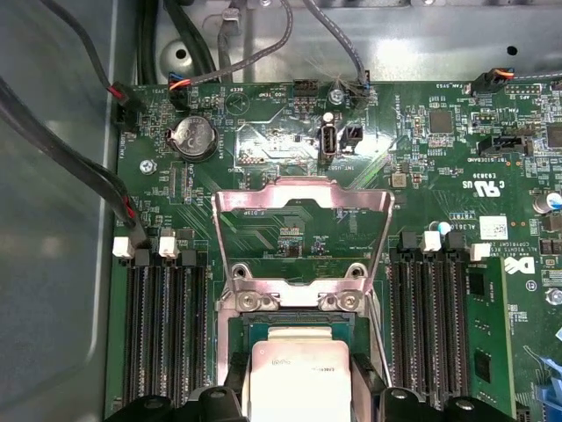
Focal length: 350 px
Depth to the cpu cover @ (303, 189), please. Round it.
Answer:
12 cm
Depth to pixel (291, 170), please. Round it.
Answer:
17 cm
Depth to pixel (217, 107), please. Round it.
Answer:
18 cm
Depth to pixel (51, 192), please. Round it.
Answer:
13 cm
Depth to pixel (302, 335), please. Round it.
Answer:
15 cm
Depth to pixel (85, 268), please. Round it.
Answer:
15 cm
